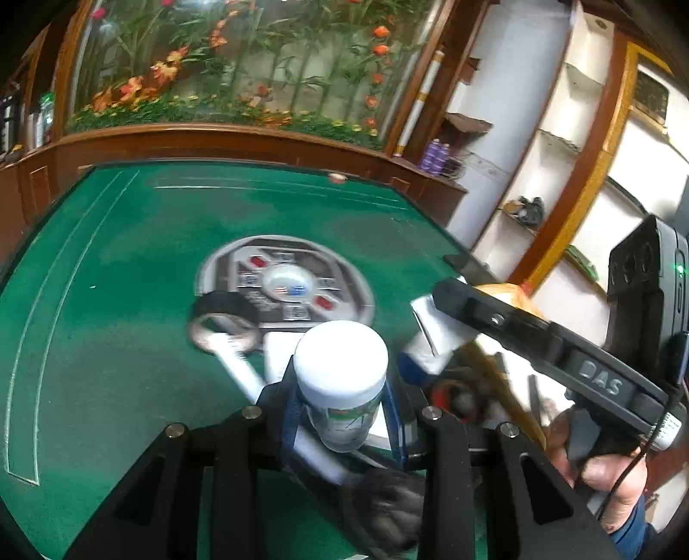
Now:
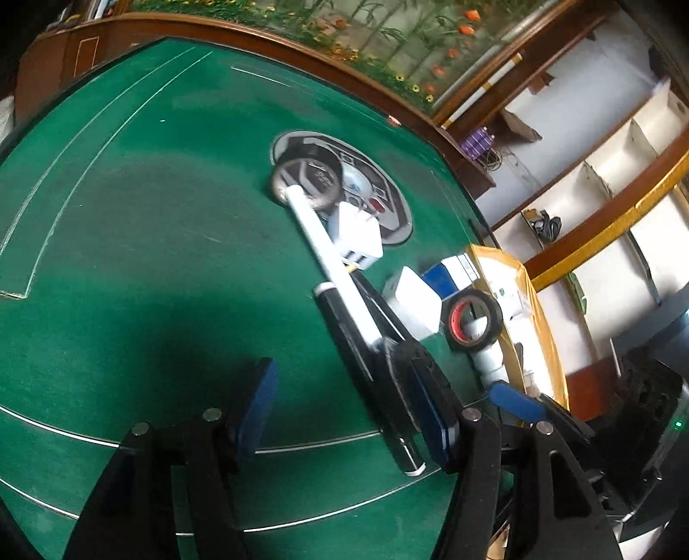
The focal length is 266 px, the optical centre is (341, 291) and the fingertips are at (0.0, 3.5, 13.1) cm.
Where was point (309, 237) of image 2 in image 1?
[242, 387]
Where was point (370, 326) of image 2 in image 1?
[327, 465]
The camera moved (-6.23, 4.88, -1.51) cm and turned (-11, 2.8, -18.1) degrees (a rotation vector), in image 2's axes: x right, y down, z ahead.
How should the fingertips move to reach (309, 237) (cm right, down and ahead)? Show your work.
Match in image 1: (242, 387)
Lens distortion: too large to triangulate
Depth: about 19.3 cm
Right of the camera = (x - centre x) * depth / focal length = (309 - 341) * 19.3 / 266 = -2.3 cm
Down from the camera = (y - centre y) * depth / focal length = (237 - 291) * 19.3 / 266 = -3.9 cm
Offset = (right, down, depth) - fingertips = (-2.3, -3.9, 19.3) - (0.0, 3.5, 13.1) = (-2.3, -7.4, 6.2) cm
Is that point where the fingertips would close? no
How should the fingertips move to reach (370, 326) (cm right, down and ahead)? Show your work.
Match in image 1: (327, 465)
Lens distortion: too large to triangulate
Depth: about 17.8 cm
Right of the camera = (x - centre x) * depth / focal length = (370 - 341) * 17.8 / 266 = 1.9 cm
Down from the camera = (y - centre y) * depth / focal length = (326 - 291) * 17.8 / 266 = 2.3 cm
Offset = (right, down, depth) - fingertips = (1.9, 2.3, 17.8) - (0.0, 3.5, 13.1) = (1.9, -1.2, 4.7) cm
Is that point where the fingertips would close? no
